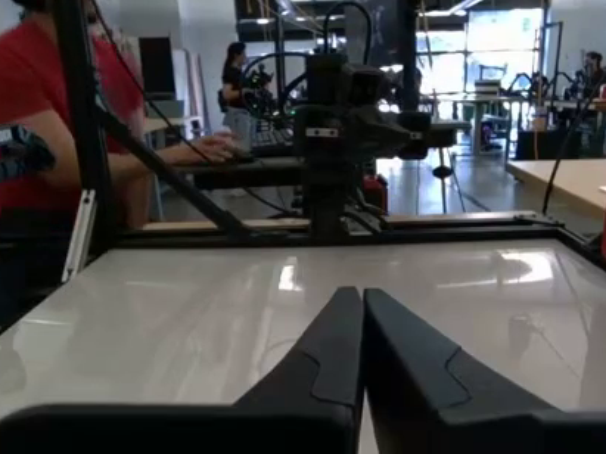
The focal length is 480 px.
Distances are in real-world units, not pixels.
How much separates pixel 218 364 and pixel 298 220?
430mm

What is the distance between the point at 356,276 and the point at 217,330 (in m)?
0.217

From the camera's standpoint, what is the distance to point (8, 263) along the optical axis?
2.639ft

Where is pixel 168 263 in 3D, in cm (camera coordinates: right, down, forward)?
(-20.0, 5.4, 71.9)

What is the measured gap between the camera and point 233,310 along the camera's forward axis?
0.559 meters

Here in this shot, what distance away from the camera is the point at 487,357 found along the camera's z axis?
17.39 inches

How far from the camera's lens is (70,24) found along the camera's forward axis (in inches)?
27.32

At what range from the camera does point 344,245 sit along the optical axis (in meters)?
0.775

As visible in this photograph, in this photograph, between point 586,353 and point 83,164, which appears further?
point 83,164

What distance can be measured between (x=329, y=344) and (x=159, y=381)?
0.391 m

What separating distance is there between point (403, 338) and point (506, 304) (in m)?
0.517

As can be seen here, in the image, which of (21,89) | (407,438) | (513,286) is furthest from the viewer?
(21,89)

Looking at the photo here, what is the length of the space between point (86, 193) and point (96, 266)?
0.122 metres

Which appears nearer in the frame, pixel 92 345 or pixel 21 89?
pixel 92 345

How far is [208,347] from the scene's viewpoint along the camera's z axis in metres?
0.479

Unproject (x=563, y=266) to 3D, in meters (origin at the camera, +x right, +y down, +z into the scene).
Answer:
(0.356, 0.053, 0.643)

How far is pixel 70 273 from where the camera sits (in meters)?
0.688

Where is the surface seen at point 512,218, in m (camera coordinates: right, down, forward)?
(0.363, -0.014, 0.822)

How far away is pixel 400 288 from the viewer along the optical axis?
23.70 inches

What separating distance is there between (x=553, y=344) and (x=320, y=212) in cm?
40.5

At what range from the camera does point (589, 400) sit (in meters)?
0.375

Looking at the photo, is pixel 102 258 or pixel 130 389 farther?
pixel 102 258

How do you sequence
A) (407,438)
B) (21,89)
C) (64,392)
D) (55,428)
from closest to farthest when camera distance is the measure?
(55,428)
(407,438)
(64,392)
(21,89)
